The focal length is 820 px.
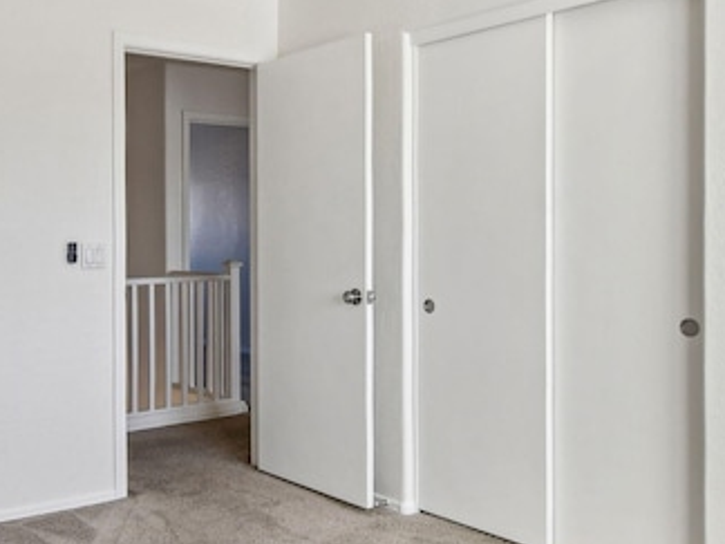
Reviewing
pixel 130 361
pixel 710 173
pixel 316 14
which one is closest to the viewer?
pixel 710 173

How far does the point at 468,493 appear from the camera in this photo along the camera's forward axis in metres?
3.37

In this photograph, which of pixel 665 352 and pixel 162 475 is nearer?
pixel 665 352

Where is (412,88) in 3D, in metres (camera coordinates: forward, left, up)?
(3.52, -0.20, 0.77)

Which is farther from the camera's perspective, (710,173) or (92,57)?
(92,57)

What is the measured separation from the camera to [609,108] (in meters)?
2.96

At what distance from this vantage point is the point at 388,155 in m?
3.58

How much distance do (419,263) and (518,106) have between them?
749 millimetres

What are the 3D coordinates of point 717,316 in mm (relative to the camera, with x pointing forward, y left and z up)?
(2614, -1031, -135)

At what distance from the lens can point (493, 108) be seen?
326cm

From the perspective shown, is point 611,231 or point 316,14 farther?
point 316,14

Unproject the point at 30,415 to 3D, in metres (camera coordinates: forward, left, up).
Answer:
(3.30, 1.41, -0.61)

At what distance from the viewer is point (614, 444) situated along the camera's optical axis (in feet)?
9.70

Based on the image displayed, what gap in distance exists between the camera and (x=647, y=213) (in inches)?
113

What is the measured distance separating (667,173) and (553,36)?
0.66 meters

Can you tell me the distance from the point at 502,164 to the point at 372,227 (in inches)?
25.6

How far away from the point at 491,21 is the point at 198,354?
303cm

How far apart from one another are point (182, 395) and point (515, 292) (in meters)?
2.89

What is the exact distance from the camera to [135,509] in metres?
3.44

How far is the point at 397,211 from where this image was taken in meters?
3.54

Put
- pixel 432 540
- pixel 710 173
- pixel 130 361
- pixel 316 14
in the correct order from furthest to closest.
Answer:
1. pixel 130 361
2. pixel 316 14
3. pixel 432 540
4. pixel 710 173

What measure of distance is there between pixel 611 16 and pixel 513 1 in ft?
1.23

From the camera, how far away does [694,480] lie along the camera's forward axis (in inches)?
109
